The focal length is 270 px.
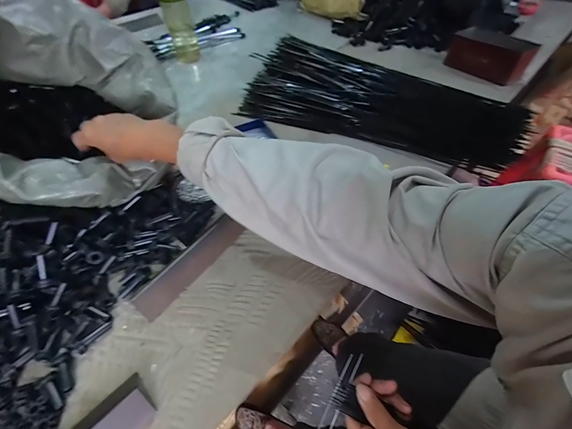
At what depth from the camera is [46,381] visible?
280mm

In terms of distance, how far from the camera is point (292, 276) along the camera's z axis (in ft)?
1.18

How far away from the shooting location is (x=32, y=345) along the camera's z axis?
0.978 feet

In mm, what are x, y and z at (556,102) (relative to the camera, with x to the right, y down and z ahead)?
(1013, -420, 1025)

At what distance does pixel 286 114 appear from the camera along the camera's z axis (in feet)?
1.94

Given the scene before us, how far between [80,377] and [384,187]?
1.197ft

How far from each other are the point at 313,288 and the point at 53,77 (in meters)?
0.53

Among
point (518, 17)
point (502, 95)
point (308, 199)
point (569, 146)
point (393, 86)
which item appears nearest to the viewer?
point (308, 199)

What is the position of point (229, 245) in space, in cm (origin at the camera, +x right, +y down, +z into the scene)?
(-8.0, 4.4, 39.0)

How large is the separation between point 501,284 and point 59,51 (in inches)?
24.41

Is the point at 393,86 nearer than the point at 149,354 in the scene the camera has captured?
No

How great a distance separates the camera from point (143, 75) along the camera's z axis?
43.4 cm

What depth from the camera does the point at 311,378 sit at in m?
0.98

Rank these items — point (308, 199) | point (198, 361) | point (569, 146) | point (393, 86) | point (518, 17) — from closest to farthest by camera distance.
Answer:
point (308, 199) → point (198, 361) → point (393, 86) → point (518, 17) → point (569, 146)

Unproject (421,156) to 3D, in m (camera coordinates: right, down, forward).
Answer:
(0.245, -0.104, 0.493)

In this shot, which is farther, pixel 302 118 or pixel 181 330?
pixel 302 118

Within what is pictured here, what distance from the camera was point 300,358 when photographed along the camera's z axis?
2.912 feet

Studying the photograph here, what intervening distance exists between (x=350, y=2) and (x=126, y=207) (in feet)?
3.21

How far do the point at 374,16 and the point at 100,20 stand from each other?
0.93 m

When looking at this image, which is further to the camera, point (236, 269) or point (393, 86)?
point (393, 86)

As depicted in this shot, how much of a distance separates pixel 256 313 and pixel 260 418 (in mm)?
625

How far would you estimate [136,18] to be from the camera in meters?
1.02

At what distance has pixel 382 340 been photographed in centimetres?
53.2
